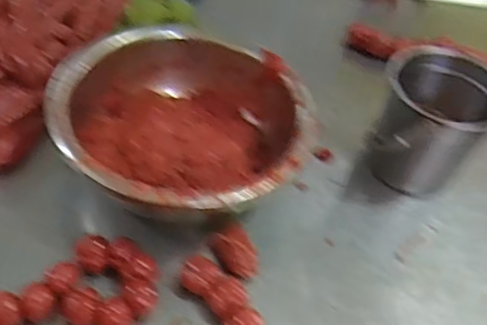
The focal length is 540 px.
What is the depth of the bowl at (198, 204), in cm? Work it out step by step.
Edge pixels: (44, 123), (317, 123)
True span ≈ 32.1 cm
Span in the image = 317 − 44 = 273 px
Depth = focal length × true span / span in the image = 540 × 32.1 / 273 = 63.5 cm
